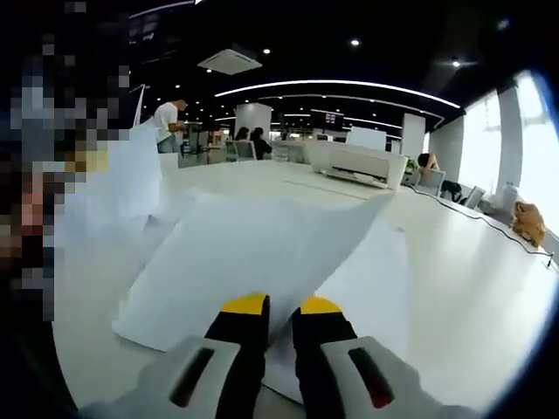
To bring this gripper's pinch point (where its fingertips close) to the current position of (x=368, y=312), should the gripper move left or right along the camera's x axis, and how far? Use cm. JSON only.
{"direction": "right", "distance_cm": 5.3}

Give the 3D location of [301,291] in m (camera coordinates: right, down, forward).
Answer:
(0.016, 0.058, 0.125)

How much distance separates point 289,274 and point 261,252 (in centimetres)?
4.0

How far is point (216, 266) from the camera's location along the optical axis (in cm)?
14.4

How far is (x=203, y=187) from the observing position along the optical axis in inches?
15.61

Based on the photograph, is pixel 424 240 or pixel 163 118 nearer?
pixel 424 240

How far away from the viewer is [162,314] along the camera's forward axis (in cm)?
8.7

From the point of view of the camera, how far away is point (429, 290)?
0.122m

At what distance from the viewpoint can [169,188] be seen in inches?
14.78

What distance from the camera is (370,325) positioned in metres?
0.097

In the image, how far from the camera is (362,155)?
0.677 metres

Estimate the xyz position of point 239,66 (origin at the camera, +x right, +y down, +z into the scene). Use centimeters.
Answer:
(-75.7, -274.4, 259.5)

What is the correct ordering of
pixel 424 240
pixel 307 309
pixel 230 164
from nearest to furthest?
pixel 307 309 → pixel 424 240 → pixel 230 164

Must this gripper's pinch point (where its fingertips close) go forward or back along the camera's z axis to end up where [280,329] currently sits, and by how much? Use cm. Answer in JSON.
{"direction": "back", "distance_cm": 3.6}

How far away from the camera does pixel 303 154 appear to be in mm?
1152

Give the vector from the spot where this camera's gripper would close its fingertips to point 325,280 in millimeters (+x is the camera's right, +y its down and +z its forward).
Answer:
(26, 1, 13)

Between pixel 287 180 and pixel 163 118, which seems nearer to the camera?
pixel 287 180

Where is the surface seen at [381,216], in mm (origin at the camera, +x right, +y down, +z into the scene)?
(194, 7, 315)

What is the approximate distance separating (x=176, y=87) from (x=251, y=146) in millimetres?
3265

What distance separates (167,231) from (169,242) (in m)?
0.027

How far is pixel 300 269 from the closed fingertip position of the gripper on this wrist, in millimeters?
26

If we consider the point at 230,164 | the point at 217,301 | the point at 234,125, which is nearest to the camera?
the point at 217,301

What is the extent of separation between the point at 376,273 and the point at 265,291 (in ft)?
0.351

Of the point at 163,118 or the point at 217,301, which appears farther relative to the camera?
the point at 163,118

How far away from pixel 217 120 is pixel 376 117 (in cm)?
524.8

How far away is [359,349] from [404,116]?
599.8cm

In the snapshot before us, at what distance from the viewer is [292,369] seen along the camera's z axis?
6.8 cm
